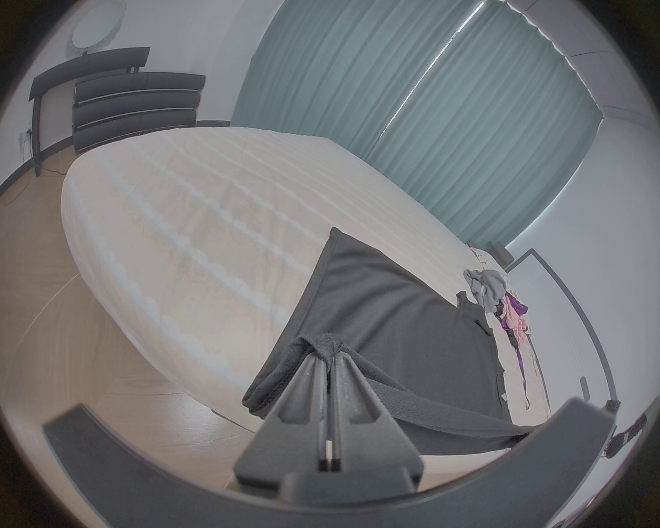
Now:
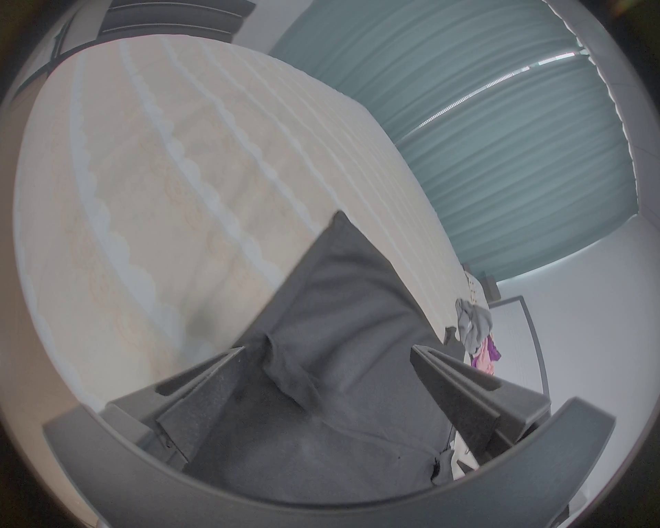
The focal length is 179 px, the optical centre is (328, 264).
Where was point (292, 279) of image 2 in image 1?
[316, 271]
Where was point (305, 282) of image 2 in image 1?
[325, 271]
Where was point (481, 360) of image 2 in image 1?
[509, 317]
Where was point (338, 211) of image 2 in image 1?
[332, 228]
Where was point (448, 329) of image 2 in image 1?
[458, 294]
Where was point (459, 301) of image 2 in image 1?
[466, 272]
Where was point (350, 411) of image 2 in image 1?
[380, 349]
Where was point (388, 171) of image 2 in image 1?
[364, 187]
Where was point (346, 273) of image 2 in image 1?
[349, 263]
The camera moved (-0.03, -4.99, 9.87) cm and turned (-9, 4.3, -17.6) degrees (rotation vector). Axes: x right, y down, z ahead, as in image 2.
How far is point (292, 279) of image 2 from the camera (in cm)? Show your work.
Match in image 1: (316, 271)
Lens distortion: small
Corrected for the turn = (316, 271) rotated by (9, -4.3, 17.6) degrees = (305, 237)
Disparity in y = 237 − 279 = -42 px
Pixels from centre = 237 − 264 = -27 px
Depth = (focal length × move down − pixels from centre × move ahead) / disparity = (179 × (-4.99) − (-27) × 9.87) / (-42) = (-893.21 − (-266.49)) / (-42) = -626.72 / (-42) = 14.9 cm
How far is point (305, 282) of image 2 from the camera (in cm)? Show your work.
Match in image 1: (325, 271)
Lens distortion: small
Corrected for the turn = (325, 271) rotated by (9, -4.3, 17.6) degrees = (314, 240)
Disparity in y = 240 − 282 = -42 px
Pixels from centre = 240 − 264 = -24 px
Depth = (focal length × move down − pixels from centre × move ahead) / disparity = (179 × (-4.99) − (-24) × 9.87) / (-42) = (-893.21 − (-236.88)) / (-42) = -656.33 / (-42) = 15.6 cm
